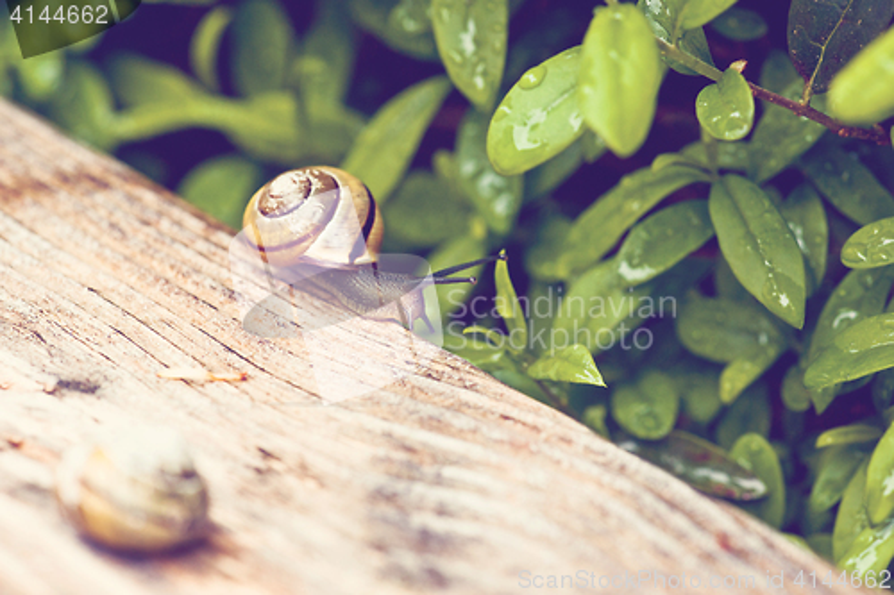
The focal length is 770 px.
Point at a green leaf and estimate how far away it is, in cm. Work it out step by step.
Pixel: (615, 217)
Opposite edges: (544, 274), (685, 167)
Size in the image = sqrt((685 - 544)^2 + (274 - 167)^2) = 177 px
Actual size ≈ 2.6 cm
Depth = focal length * actual size / size in the image = 770 * 2.6 / 177 = 11.3 cm
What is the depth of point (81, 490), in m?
0.072
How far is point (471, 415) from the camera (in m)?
0.087
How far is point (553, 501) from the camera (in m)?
0.078
